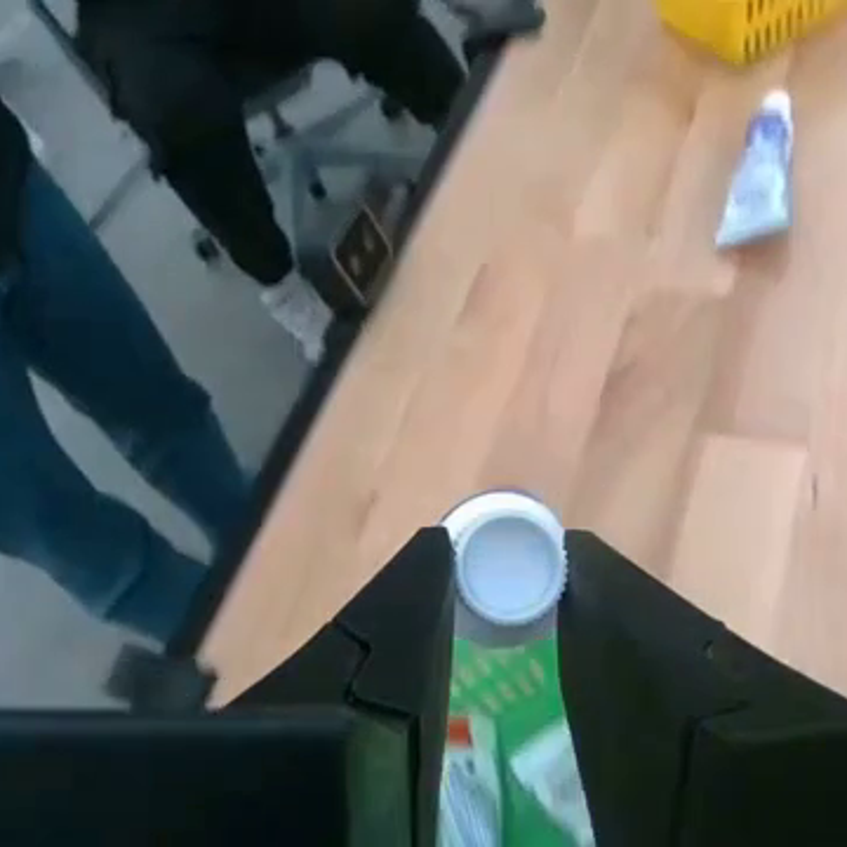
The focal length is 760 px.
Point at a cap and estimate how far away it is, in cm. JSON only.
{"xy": [504, 528], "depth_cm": 10.0}
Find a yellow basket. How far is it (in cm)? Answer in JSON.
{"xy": [739, 36], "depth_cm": 43.0}
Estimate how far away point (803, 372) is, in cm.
33.3
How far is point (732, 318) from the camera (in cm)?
36.0
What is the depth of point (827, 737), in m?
0.045
